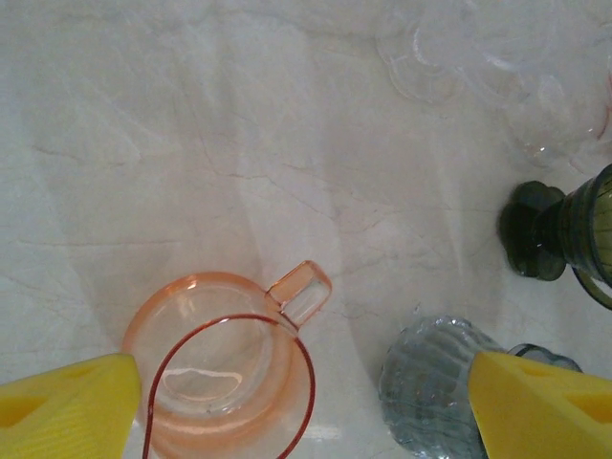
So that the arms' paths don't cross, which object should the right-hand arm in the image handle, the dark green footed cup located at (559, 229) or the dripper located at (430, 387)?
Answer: The dark green footed cup.
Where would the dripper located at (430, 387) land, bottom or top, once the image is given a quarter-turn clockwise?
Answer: Bottom.
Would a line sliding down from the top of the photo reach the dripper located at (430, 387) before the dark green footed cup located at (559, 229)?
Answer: No.
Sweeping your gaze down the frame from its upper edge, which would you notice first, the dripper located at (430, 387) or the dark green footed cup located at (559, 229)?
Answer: The dark green footed cup.
